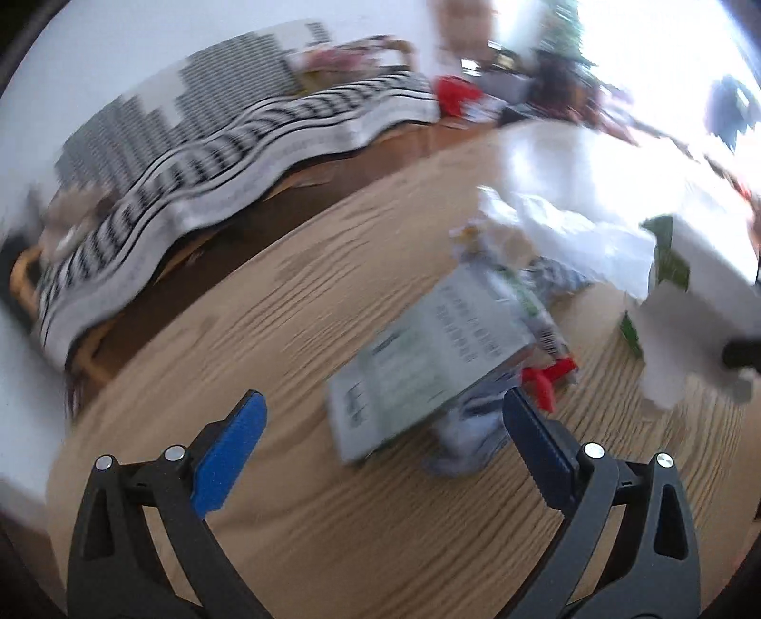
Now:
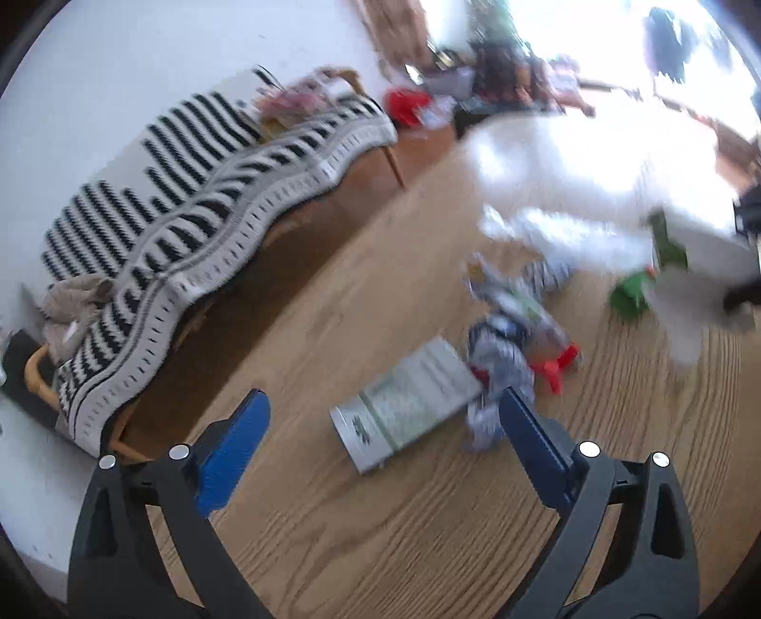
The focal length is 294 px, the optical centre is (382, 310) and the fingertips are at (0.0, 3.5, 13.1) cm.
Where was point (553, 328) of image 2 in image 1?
[552, 331]
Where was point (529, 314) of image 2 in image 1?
[527, 306]
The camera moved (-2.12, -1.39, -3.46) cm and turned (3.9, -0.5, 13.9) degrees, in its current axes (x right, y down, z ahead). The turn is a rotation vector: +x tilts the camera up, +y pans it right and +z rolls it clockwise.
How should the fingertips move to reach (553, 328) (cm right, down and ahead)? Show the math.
Match in image 1: (552, 331)
Lens distortion: too large to triangulate
Estimated depth ≈ 17.2 cm
Right of the camera ≈ 11.5 cm
Down from the camera ≈ 1.2 cm
Offset = (right, down, depth) - fingertips = (11.5, 1.2, 17.2) - (0.0, 3.5, 13.1) = (11.5, -2.3, 4.1) cm
Would closing now pinch that exact spot? no
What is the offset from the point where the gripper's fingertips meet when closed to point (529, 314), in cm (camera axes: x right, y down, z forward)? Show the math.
Match in image 1: (527, 306)
Lens distortion: too large to triangulate
Estimated depth ≈ 17.7 cm
Right of the camera ≈ 9.7 cm
Down from the camera ≈ 0.3 cm
Offset = (right, down, depth) - fingertips = (9.7, 0.3, 17.7) - (0.0, 3.5, 13.1) = (9.7, -3.2, 4.6) cm
Would closing now pinch that exact spot? no
